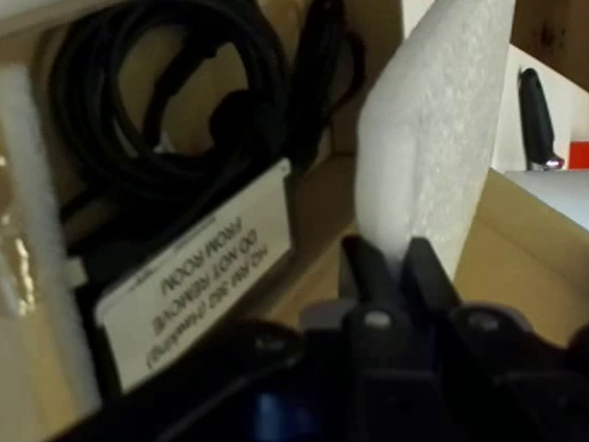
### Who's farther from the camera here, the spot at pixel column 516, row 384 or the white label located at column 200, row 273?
I think the white label located at column 200, row 273.

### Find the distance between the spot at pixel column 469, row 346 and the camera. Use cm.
The depth is 12.2 cm.

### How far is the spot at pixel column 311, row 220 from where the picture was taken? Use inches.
It's about 12.9 in away.

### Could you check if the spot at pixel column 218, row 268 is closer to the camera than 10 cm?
no

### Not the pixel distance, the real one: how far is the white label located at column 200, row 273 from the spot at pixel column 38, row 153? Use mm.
88 mm or so.

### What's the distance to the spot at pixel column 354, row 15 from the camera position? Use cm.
Maybe 36.9 cm.

